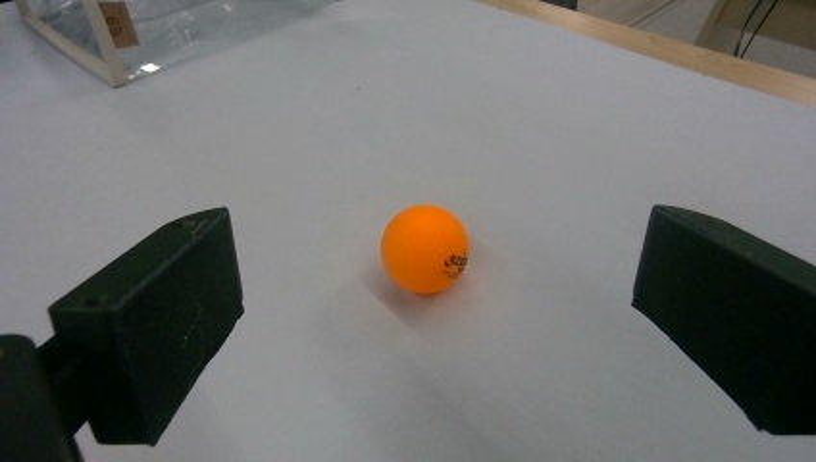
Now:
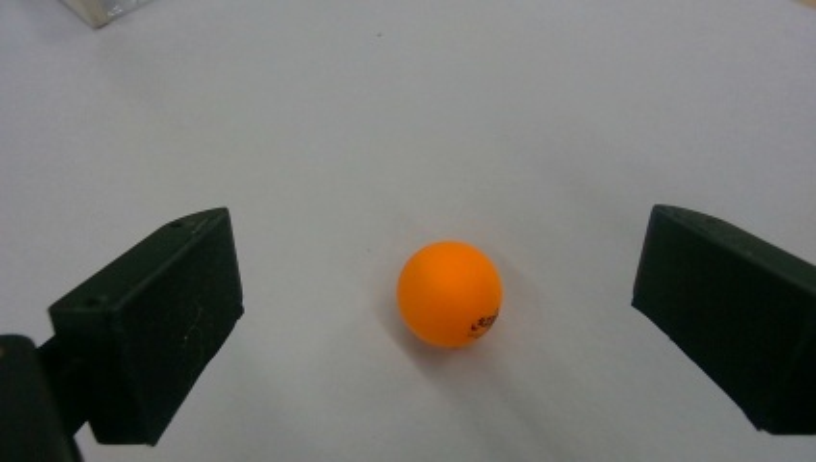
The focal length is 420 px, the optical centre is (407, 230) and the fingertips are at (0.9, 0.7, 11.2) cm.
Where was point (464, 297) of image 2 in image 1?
[437, 241]
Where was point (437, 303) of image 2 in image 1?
[414, 245]
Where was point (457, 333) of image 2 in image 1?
[432, 272]
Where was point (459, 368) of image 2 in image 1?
[436, 318]
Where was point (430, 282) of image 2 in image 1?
[407, 233]
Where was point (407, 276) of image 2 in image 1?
[387, 233]
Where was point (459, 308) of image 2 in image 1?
[432, 249]
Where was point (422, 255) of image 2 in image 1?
[400, 215]
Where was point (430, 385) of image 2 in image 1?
[411, 332]
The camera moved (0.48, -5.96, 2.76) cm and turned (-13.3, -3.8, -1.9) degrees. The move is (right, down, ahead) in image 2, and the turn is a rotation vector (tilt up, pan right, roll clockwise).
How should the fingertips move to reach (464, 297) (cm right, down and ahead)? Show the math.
Same point in image 1: (437, 241)
Lens distortion: small
With the camera's turn undone = (437, 241) rotated by (13.3, 3.8, 1.9) degrees = (467, 143)
Parallax in y = 143 - 297 = -154 px
Pixels from centre = 143 - 230 = -87 px
Depth = (focal length * move down - pixels from centre * move ahead) / parallax = (420 * (-5.96) - (-87) * 2.76) / (-154) = (-2503.2 - (-240.12)) / (-154) = -2263.08 / (-154) = 14.7 cm
Right of the camera = (x - centre x) * depth / focal length = (464 - 407) * 14.7 / 420 = 2.0 cm
Down from the camera = (y - centre y) * depth / focal length = (297 - 230) * 14.7 / 420 = 2.3 cm
From the fingertips = (right, down, depth) - fingertips = (2.0, 2.3, 14.7) - (0.9, 0.7, 11.2) = (1.1, 1.6, 3.5) cm
Between the fingers? no
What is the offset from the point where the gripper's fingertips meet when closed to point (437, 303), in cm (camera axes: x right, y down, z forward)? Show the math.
Same point in image 1: (414, 245)
Lens distortion: small
With the camera's turn undone = (414, 245) rotated by (13.3, 3.8, 1.9) degrees = (444, 147)
Parallax in y = 147 - 303 = -156 px
Pixels from centre = 147 - 230 = -83 px
Depth = (focal length * move down - pixels from centre * move ahead) / parallax = (420 * (-5.96) - (-83) * 2.76) / (-156) = (-2503.2 - (-229.08)) / (-156) = -2274.12 / (-156) = 14.6 cm
Right of the camera = (x - centre x) * depth / focal length = (437 - 407) * 14.6 / 420 = 1.0 cm
Down from the camera = (y - centre y) * depth / focal length = (303 - 230) * 14.6 / 420 = 2.5 cm
From the fingertips = (right, down, depth) - fingertips = (1.0, 2.5, 14.6) - (0.9, 0.7, 11.2) = (0.1, 1.8, 3.4) cm
Between the fingers? no
